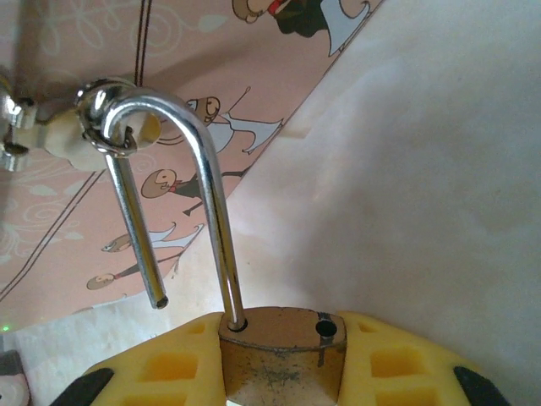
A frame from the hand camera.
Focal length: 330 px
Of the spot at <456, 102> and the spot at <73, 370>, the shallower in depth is the spot at <456, 102>.
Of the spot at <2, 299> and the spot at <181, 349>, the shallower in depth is the spot at <181, 349>.
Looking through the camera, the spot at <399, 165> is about 8.2 cm away.
